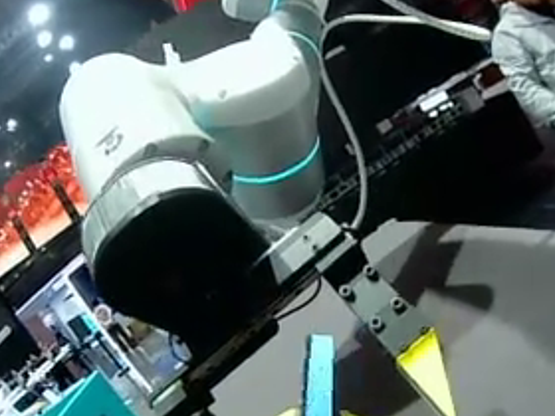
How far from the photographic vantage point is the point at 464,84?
2519 mm

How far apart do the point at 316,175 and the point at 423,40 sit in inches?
99.68

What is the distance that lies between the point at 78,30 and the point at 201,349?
223.47 inches

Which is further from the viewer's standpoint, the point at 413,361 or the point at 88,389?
the point at 88,389

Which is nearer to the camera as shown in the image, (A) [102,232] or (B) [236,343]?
(A) [102,232]

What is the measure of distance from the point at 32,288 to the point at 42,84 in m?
2.795

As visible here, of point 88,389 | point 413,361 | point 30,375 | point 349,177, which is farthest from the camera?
point 30,375

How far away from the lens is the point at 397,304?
6.72 inches

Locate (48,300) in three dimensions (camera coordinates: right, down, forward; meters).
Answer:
(-3.188, 1.137, 5.060)

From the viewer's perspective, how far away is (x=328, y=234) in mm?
190

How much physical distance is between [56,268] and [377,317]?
602.0cm

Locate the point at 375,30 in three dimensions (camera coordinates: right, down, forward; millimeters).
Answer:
(587, -1154, 2476)

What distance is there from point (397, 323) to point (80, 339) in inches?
230.36

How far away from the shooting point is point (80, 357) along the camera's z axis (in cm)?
494.2

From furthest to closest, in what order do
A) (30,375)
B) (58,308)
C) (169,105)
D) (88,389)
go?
(58,308) > (30,375) > (88,389) > (169,105)

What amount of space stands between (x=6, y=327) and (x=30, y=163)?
7.457ft

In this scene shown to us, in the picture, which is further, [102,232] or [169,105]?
[169,105]

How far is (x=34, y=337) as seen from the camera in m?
4.884

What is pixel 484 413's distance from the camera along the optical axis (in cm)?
23.2

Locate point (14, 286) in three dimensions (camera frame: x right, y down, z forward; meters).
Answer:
(-3.788, 0.955, 5.064)

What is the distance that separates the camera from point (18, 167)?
5136 millimetres

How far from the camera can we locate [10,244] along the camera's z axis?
511.6 centimetres

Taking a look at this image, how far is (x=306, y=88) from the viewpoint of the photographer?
328 mm
